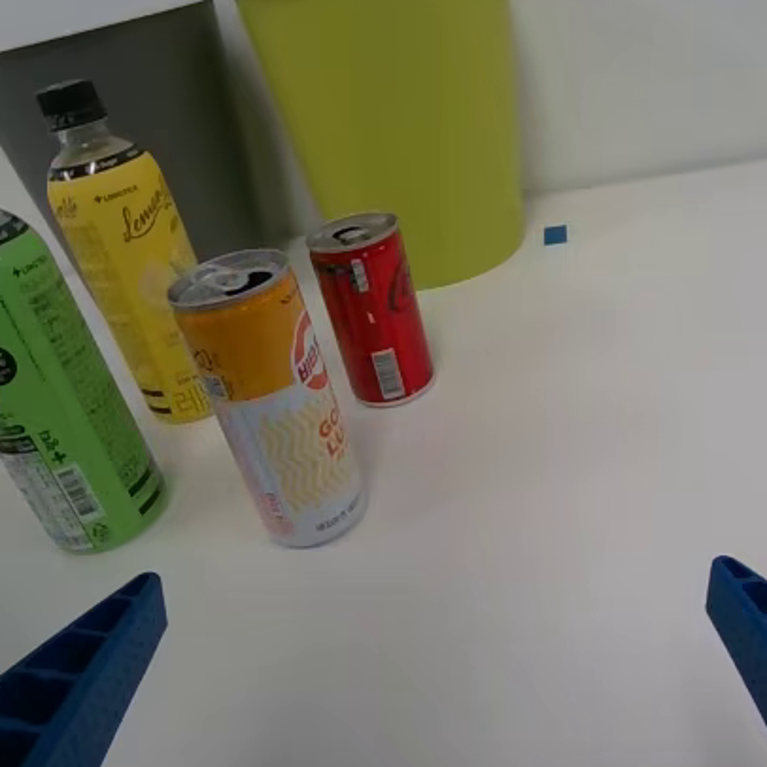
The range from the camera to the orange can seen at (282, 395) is 311mm.
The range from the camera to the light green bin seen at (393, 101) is 496mm.
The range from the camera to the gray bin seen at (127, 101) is 514mm.
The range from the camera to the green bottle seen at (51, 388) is 337mm.
